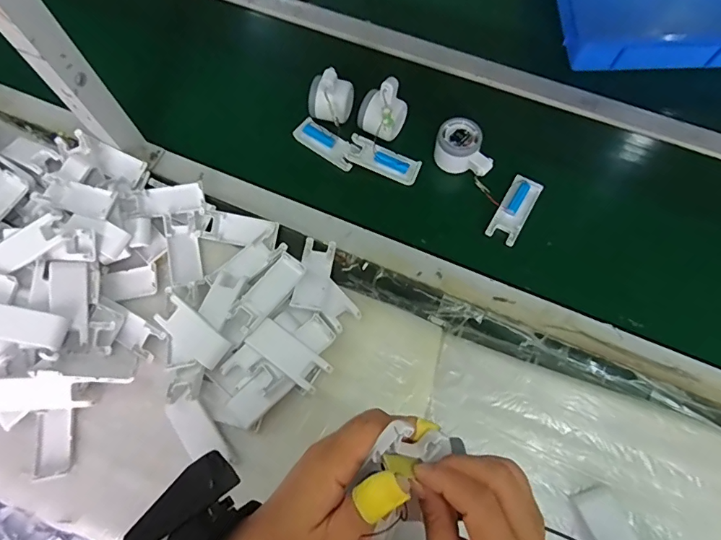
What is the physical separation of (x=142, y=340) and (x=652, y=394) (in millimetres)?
597

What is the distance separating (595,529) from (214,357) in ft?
1.468

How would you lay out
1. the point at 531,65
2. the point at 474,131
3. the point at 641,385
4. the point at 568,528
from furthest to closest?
the point at 531,65, the point at 474,131, the point at 641,385, the point at 568,528

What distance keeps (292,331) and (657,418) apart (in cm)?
42.4

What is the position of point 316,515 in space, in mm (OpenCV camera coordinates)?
(-25, 140, 261)

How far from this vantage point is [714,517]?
1.547 feet

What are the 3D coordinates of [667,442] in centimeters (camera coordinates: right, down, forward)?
(33.9, 19.1, 50.5)

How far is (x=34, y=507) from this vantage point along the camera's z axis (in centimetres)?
49.0

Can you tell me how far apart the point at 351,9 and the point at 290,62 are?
15.2 centimetres

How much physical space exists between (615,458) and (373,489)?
0.365 meters

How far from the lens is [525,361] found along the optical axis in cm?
54.4

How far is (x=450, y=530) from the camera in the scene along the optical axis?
10.76 inches

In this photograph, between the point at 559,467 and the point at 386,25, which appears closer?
the point at 559,467

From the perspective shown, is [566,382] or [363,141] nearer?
[566,382]

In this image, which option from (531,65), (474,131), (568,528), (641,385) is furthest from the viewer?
(531,65)

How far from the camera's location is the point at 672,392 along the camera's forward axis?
524 mm

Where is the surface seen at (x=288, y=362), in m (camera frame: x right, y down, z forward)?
(-0.081, 0.104, 0.517)

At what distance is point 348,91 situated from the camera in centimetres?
64.4

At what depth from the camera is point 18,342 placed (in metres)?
0.511

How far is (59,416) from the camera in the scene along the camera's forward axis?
52.1cm

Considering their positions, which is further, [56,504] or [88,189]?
[88,189]

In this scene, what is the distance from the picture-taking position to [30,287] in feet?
1.732

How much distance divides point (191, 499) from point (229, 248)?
365 millimetres
